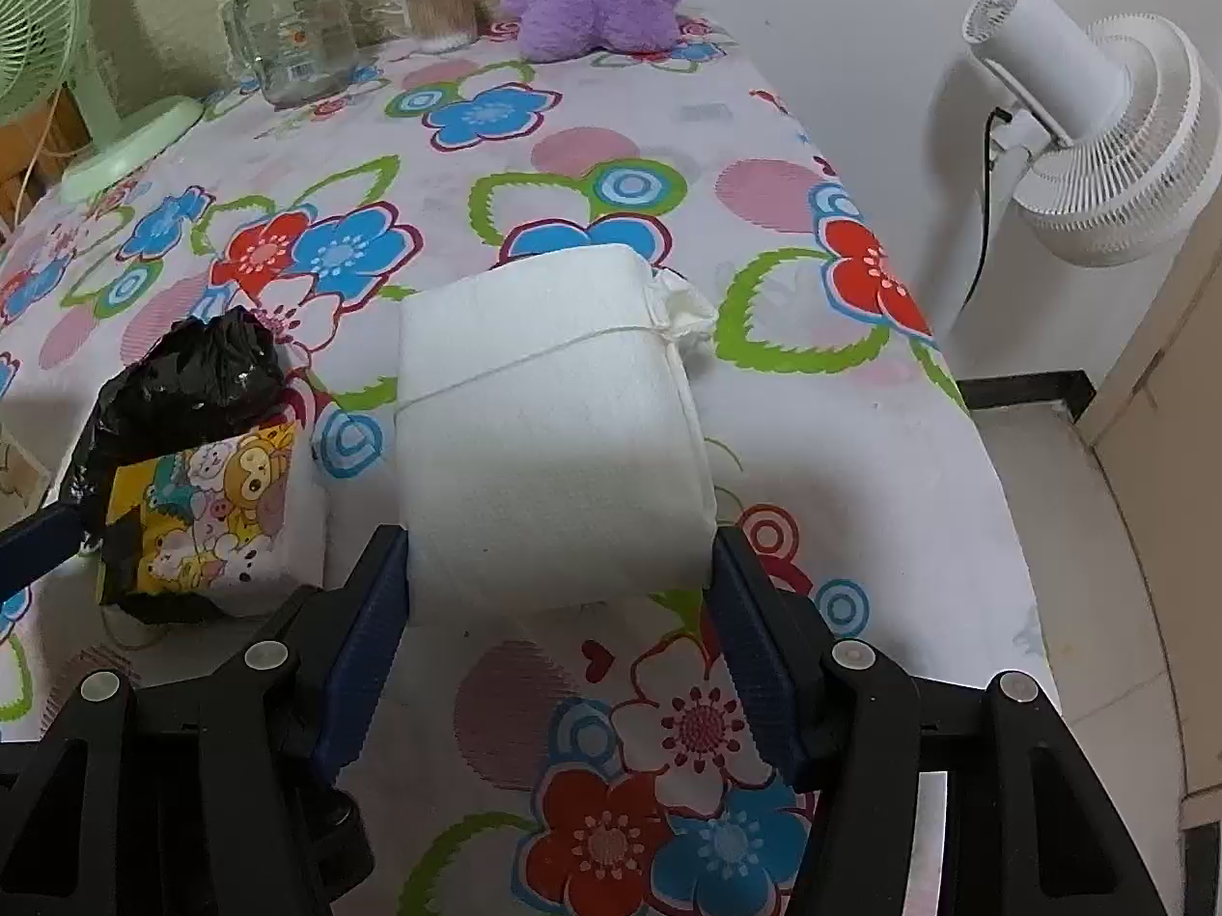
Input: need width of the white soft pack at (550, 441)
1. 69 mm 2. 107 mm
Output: 1.
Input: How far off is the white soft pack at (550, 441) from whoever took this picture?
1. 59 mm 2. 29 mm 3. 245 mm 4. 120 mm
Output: 4.
